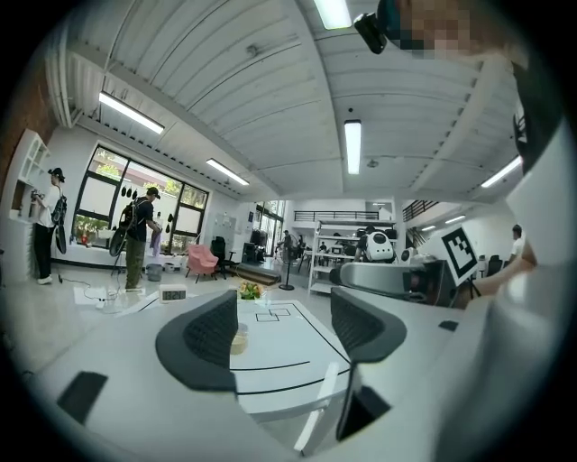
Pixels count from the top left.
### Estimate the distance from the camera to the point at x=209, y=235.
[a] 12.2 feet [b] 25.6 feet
a

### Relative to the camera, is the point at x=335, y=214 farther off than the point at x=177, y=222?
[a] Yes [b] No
a

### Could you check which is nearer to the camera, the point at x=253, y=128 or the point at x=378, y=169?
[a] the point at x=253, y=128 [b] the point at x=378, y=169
a

